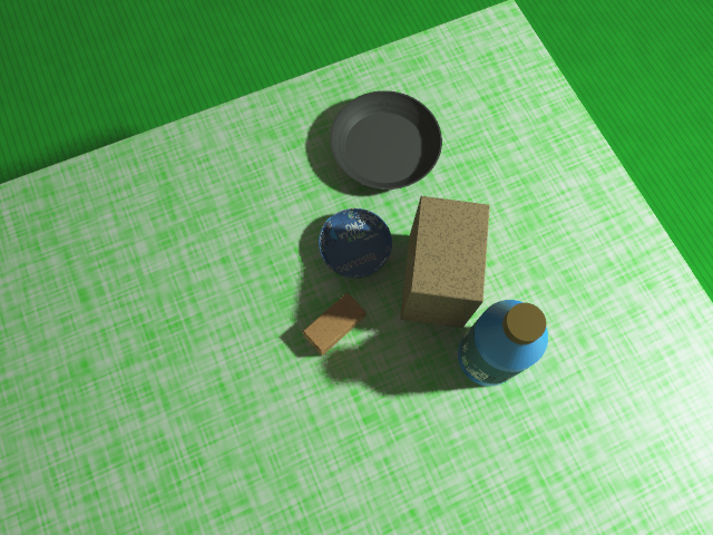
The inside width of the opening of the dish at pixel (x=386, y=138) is 4.4 inches.
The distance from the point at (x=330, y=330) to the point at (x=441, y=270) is 4.8 inches.
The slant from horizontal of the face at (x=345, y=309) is 0°.
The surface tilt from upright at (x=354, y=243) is 90°.
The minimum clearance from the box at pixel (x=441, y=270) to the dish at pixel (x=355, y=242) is 0.7 inches.
